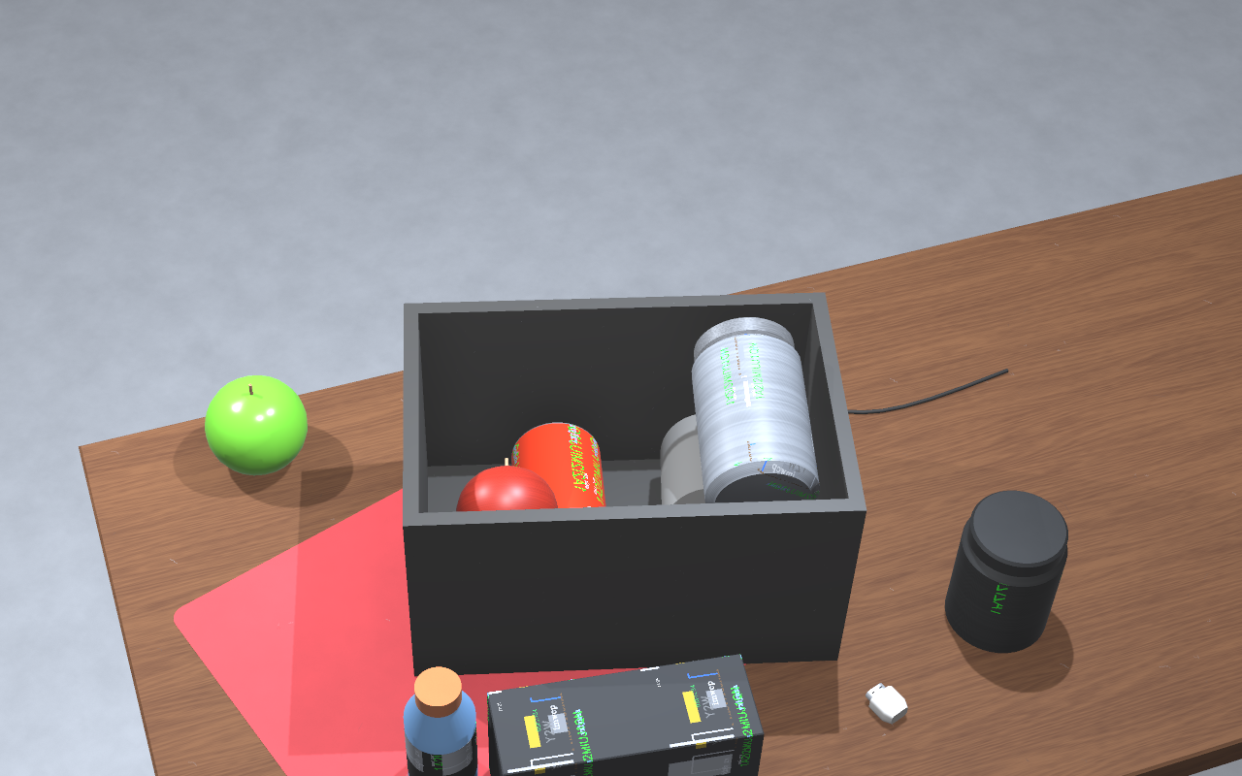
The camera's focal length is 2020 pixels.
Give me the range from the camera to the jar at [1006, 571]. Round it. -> ~1.4 metres
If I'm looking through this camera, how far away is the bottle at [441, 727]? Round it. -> ~1.3 metres
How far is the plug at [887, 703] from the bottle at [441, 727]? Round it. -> ~0.3 metres
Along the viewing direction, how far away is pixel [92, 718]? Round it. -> ~2.2 metres
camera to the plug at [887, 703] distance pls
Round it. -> ~1.4 metres
